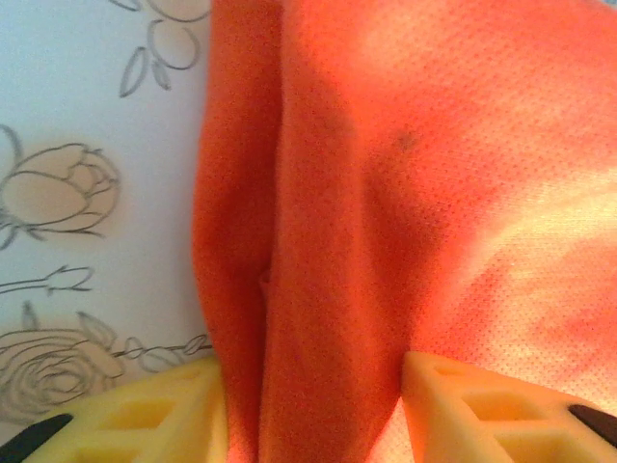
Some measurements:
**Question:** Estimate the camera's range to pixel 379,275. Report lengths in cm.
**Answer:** 9.4 centimetres.

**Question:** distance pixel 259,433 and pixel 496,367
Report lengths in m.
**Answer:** 0.068 metres.

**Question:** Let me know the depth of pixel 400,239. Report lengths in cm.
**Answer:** 9.4 centimetres.

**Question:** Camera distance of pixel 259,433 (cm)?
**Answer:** 9.1 centimetres.

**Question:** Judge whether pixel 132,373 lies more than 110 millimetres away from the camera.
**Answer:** Nope.

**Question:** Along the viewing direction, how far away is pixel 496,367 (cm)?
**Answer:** 10.6 centimetres.

